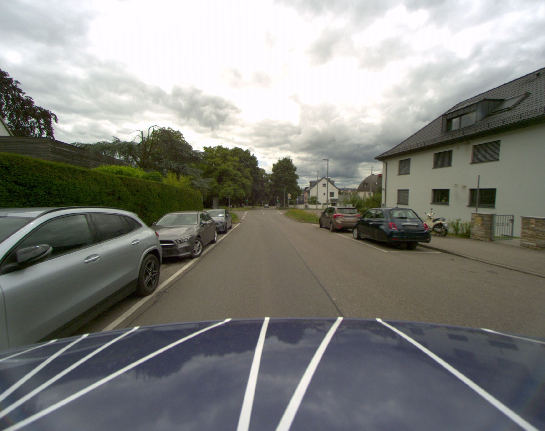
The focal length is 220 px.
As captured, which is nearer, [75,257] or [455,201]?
[75,257]

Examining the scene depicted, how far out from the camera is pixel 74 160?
11356 mm

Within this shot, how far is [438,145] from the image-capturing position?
16.0 m

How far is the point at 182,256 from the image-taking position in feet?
19.5

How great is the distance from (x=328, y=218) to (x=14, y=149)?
16026 mm

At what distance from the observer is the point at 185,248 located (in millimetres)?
6053

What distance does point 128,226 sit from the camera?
12.1ft

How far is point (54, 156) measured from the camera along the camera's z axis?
10079mm

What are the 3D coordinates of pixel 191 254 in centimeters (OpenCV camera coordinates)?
(-232, 109, 614)

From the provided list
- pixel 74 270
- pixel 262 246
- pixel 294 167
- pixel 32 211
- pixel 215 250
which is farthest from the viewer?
pixel 294 167

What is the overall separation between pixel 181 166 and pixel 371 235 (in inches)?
865

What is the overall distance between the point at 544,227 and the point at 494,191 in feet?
24.5

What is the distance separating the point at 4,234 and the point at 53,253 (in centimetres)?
85

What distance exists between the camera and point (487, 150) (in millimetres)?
13369

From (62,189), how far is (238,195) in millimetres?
52913

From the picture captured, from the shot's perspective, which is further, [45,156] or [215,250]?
[45,156]

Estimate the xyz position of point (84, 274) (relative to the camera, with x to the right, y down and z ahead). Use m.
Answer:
(-2.22, 0.69, 2.53)

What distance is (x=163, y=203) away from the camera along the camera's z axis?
11.4 m

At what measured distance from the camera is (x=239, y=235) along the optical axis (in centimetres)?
1275

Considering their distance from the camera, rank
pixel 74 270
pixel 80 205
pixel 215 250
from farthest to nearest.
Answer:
pixel 215 250 → pixel 80 205 → pixel 74 270

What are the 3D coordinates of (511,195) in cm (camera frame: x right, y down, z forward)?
(1309, -112, 1220)

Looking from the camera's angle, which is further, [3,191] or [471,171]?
[471,171]

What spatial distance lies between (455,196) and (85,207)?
67.4 feet
